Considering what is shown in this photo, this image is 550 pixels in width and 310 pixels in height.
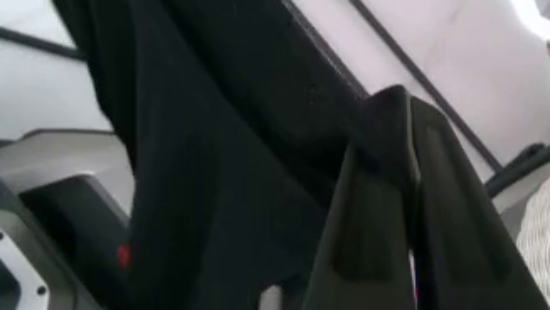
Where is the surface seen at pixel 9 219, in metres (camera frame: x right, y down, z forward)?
(-0.226, 0.055, 0.507)

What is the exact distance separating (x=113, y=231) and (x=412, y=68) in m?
0.737

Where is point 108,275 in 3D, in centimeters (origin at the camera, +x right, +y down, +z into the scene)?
(-20.4, 15.0, 72.5)

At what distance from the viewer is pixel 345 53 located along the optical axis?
1.169m

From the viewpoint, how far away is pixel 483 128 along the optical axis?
1145 millimetres

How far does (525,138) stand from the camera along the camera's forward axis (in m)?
1.145

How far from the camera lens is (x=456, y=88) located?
1175 millimetres

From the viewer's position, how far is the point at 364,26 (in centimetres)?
120.2

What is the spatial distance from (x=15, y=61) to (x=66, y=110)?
0.424 ft

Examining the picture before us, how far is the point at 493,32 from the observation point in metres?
1.236

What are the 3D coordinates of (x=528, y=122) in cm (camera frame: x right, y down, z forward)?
(57.5, -7.4, 116.2)

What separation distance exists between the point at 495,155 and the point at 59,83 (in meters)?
0.878

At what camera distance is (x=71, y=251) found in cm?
73.6

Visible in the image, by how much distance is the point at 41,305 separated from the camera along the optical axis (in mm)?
479

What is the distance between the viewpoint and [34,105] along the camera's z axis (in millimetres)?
1026
